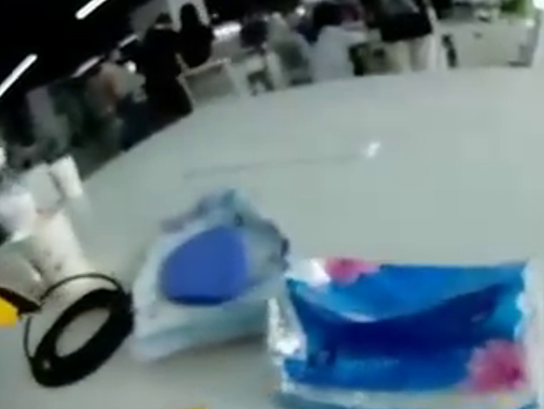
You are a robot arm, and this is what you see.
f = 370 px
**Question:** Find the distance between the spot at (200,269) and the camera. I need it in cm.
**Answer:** Roughly 29 cm.

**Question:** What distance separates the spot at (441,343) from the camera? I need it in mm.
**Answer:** Roughly 160 mm.

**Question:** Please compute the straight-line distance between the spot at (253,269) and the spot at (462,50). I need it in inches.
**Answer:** Roughly 117 in.

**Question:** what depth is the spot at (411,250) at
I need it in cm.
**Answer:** Roughly 25 cm.

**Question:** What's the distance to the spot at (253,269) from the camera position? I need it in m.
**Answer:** Roughly 0.27 m.

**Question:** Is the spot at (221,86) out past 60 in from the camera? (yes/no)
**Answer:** Yes.

